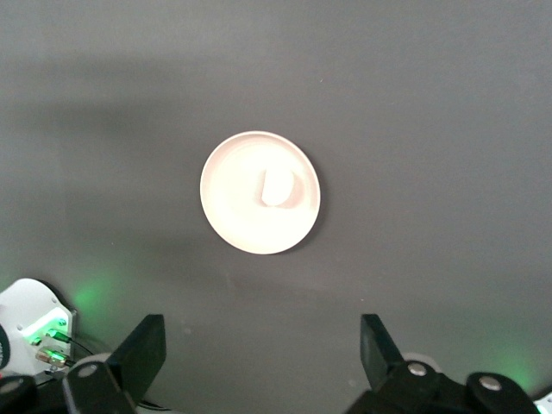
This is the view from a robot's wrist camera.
Query: In terms of distance from the camera, does the spot at pixel (505, 391) exceed the plate near (242, 226)? Reply YES or NO.
Result: NO.
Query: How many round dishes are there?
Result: There is one round dish.
Query: Could you estimate how much farther the spot at pixel (37, 360) is from the camera than the spot at pixel (336, 72) in cm? Answer in a sentence.
Result: Seen from the camera, the spot at pixel (37, 360) lies further off than the spot at pixel (336, 72) by about 20.7 cm.
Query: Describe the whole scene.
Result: A plain grey surface fills the view, with a pale round dish near the middle holding a small whitish object with a rounded end. Black gripper fingers reach in from the bottom edge. At the lower left is a white device with green lights and cables, and a green glow also shows on the surface at the lower right.
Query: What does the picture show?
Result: A pale round plate with a small whitish object on it sits on a grey surface, with black gripper fingers at the bottom edge.
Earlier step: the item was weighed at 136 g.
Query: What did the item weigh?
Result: 136 g
Query: depth of the point near (276, 189)
[cm] Answer in a sentence.
Result: Measured from the camera, the point near (276, 189) is 49.6 cm away.
